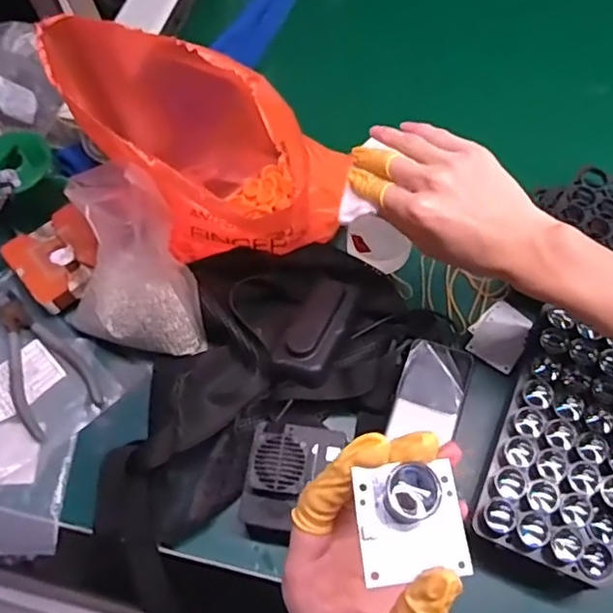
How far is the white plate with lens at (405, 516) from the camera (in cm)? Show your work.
Edges: (391, 463), (407, 584)
Physical size ≈ 5.0 cm
Size in pixels = sqrt((407 - 391)^2 + (584 - 463)^2) = 122 px
Focal length ≈ 610 px
Depth = focal length * physical size / size in pixels = 610 * 5.0 / 122 = 25.0 cm
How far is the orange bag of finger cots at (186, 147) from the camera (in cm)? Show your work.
Edges: (57, 16), (305, 246)
Physical size ≈ 28.5 cm
Size in pixels = sqrt((305 - 57)^2 + (246 - 16)^2) = 338 px
Depth = focal length * physical size / size in pixels = 610 * 28.5 / 338 = 51.4 cm
